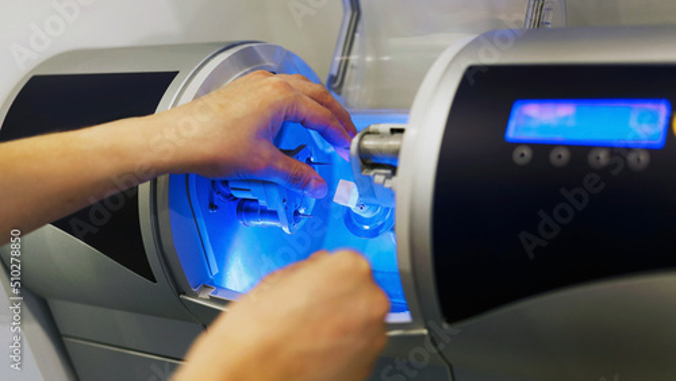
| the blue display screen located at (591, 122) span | 10.0 centimeters |
